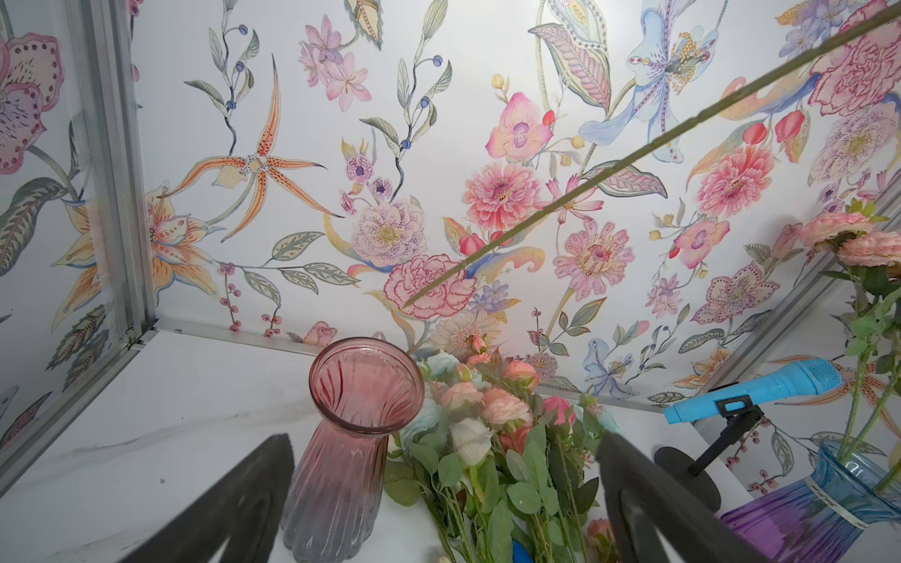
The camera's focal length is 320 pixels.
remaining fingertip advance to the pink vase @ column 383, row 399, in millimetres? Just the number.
153
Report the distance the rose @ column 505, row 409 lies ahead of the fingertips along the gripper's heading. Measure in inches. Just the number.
10.3
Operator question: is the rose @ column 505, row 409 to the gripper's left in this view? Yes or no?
no
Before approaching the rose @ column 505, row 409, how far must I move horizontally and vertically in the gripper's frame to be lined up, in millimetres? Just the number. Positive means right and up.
85, -281
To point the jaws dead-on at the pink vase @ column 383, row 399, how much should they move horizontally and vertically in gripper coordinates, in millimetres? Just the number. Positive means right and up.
-59, -145
